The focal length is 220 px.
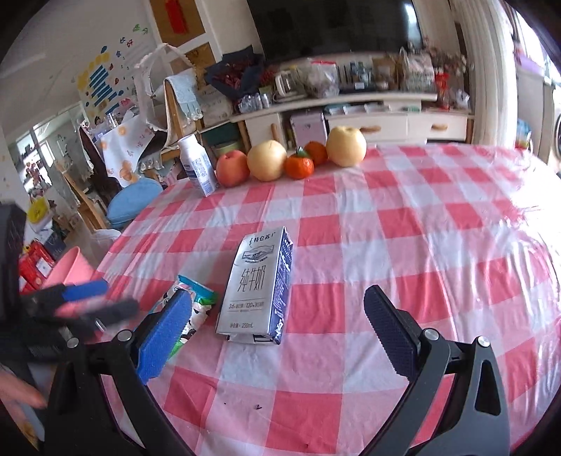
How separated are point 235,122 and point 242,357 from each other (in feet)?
4.80

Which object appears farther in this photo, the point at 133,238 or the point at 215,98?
the point at 215,98

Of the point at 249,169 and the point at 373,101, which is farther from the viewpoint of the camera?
the point at 373,101

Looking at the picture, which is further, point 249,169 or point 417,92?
point 417,92

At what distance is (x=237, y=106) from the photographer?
4.352 feet

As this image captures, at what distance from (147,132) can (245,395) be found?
156.1 centimetres

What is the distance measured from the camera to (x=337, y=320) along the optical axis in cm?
17.9

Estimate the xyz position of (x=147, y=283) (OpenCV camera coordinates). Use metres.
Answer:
(-0.199, 0.085, 0.279)

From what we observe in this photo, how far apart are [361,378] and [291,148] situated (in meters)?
1.46

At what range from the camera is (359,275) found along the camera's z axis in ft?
0.68

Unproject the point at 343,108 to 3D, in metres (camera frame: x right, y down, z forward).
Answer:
(0.429, -0.784, 1.193)

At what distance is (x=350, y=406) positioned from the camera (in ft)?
0.38

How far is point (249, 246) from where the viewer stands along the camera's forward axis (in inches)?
9.59

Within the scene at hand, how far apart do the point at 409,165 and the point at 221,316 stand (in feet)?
1.30

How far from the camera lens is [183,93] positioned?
3.677ft

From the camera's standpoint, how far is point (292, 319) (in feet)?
0.63

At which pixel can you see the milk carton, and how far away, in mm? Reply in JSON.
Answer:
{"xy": [258, 288], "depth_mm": 191}

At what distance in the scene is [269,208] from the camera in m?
0.34

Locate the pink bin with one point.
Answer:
(68, 263)
